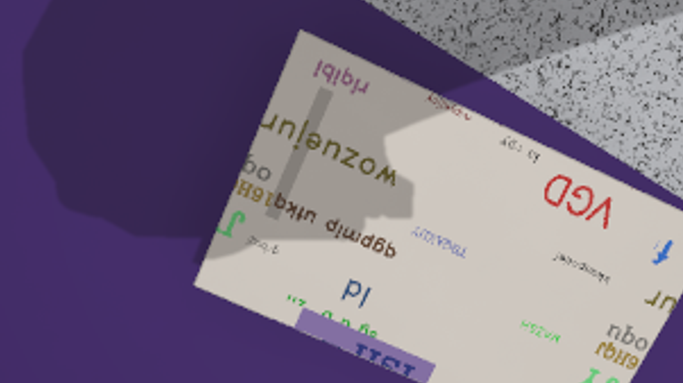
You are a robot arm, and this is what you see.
Please tell me the depth of the box seen at (448, 245) as seen from the camera. Round it. Reply in plain English. The depth is 30 centimetres.
What's the camera depth reading for pixel (105, 114)? Round it. Reply in plain English. The depth is 33 centimetres.
How far is pixel (312, 60) from me, looking through this camera? Round it. Reply in plain English. About 29 centimetres from the camera.
Give me the depth of pixel (287, 236). Round it. Reply in plain English. It's about 30 centimetres away.
How far from pixel (477, 19) is the box seen at (448, 245)? Round it. Reply in plain English. About 11 centimetres, straight-line.
Quick one: depth of pixel (482, 214)? Round it. Reply in plain English. Maybe 29 centimetres.
